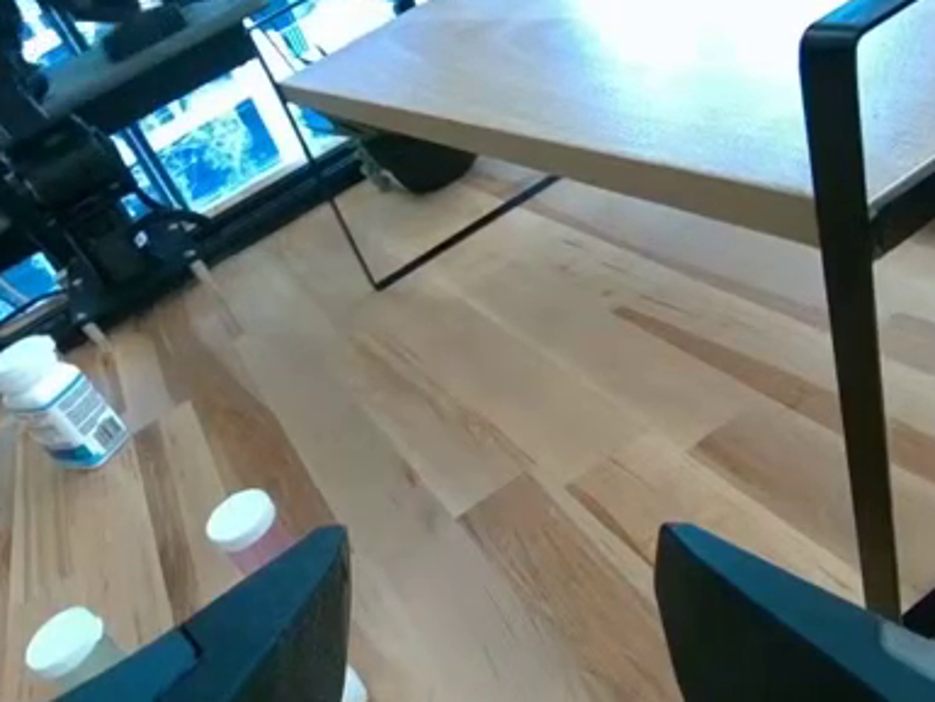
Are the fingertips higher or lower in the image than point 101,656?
higher
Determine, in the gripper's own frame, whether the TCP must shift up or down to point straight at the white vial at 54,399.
down
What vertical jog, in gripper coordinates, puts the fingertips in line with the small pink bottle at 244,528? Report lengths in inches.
down 3.3 inches
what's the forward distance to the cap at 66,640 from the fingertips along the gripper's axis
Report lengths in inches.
5.6 inches
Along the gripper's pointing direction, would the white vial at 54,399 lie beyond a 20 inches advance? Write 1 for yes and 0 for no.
0
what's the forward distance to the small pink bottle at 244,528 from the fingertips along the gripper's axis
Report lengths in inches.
6.5 inches
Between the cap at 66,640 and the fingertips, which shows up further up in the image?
the fingertips
